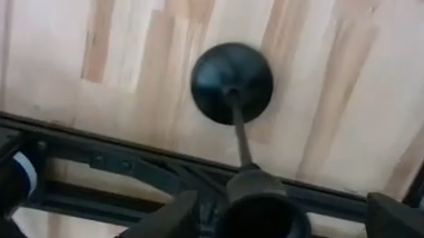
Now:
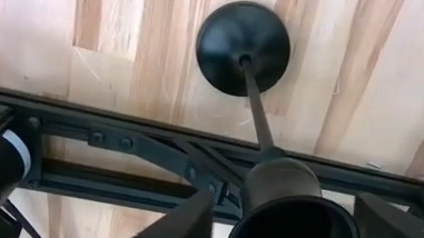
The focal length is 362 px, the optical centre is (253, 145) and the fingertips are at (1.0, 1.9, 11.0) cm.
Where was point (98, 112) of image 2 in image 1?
[100, 138]
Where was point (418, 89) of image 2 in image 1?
[389, 121]
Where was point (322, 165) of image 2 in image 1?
[303, 188]
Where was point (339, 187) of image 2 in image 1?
[320, 209]
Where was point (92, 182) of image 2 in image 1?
[91, 203]
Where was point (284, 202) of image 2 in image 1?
[255, 198]
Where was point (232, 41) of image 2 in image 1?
[222, 77]
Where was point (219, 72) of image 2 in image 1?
[210, 104]
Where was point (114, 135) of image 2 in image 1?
[114, 158]
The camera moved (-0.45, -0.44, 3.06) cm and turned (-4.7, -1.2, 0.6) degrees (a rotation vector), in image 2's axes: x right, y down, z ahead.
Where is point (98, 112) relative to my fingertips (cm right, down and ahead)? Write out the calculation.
Match in image 1: (100, 138)
Lens distortion: small
Corrected for the turn = (100, 138) rotated by (4.7, 1.2, -0.6) degrees = (108, 110)
Parallax in x = 108 - 98 = 10 px
Pixels from centre = 108 - 253 = -145 px
Depth = (focal length * move right - pixels from centre * move ahead) / parallax = (362 * (-0.45) - (-145) * 3.06) / 10 = (-162.9 - (-443.7)) / 10 = 280.8 / 10 = 28.1 cm
Right of the camera = (x - centre x) * depth / focal length = (98 - 253) * 28.1 / 362 = -12.0 cm
Down from the camera = (y - centre y) * depth / focal length = (112 - 145) * 28.1 / 362 = -2.6 cm
From the fingertips = (right, down, depth) - fingertips = (-12.0, -2.6, 28.1) - (1.0, 1.9, 11.0) = (-13.0, -4.5, 17.1) cm
Between the fingers? no
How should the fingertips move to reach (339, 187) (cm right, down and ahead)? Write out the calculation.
Match in image 1: (320, 209)
Lens distortion: small, but there's too little parallax to triangulate reliably
Depth by eye ≈ 32.6 cm
Right of the camera ≈ 7.9 cm
Down from the camera ≈ 3.8 cm
From the fingertips = (right, down, depth) - fingertips = (7.9, 3.8, 32.6) - (1.0, 1.9, 11.0) = (6.9, 1.9, 21.6) cm
Between the fingers? no
